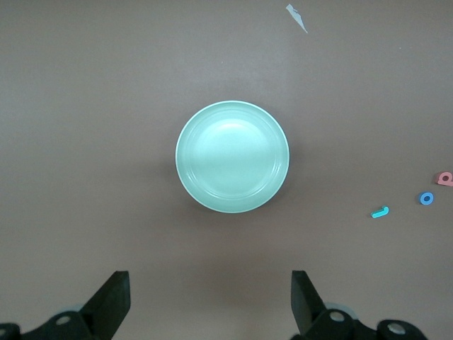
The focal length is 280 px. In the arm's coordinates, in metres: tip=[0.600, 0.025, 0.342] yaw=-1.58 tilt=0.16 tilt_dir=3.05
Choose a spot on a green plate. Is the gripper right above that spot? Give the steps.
Green plate: at (233, 150)
Where the gripper would land: (225, 161)
Error right in the image: about 0.016 m
Error up in the image: about 0.020 m
Image right, in the arm's axes = (cos(yaw), sin(yaw)) = (cos(-1.58), sin(-1.58)) = (-0.009, -1.000)
Image up, in the arm's axes = (-sin(yaw), cos(yaw)) = (1.000, -0.009)
Move = error right * image right + error up * image up = 0.016 * (-0.009, -1.000) + 0.020 * (1.000, -0.009) = (0.020, -0.016) m
New position = tip + move = (0.600, 0.025) + (0.020, -0.016) = (0.620, 0.009) m
Length of the move = sqrt(0.020^2 + (-0.016)^2) = 0.026 m
Lined up (within 0.02 m)? 0.026 >= 0.02, so no
